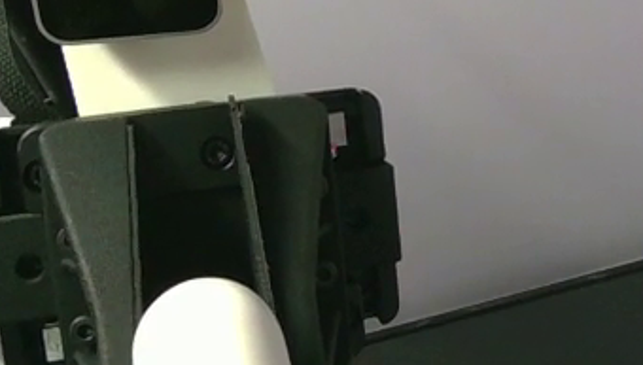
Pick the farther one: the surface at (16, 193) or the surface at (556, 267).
The surface at (556, 267)
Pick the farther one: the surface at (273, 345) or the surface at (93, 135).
The surface at (93, 135)
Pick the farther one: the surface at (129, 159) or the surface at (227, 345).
The surface at (129, 159)
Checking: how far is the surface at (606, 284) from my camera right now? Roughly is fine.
0.82 meters
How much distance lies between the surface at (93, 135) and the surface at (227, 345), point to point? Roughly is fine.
0.07 meters
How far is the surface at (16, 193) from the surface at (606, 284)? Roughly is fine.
0.72 meters
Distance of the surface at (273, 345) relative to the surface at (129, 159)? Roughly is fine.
0.06 meters
